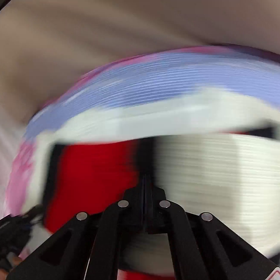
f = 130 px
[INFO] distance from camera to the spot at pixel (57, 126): 0.311 metres
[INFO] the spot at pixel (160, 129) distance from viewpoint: 0.173 metres
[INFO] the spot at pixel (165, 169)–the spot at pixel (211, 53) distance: 0.271 metres
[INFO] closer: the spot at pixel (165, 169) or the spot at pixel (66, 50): the spot at pixel (165, 169)
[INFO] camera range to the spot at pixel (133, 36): 0.259 metres
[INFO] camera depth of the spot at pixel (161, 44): 0.273 metres
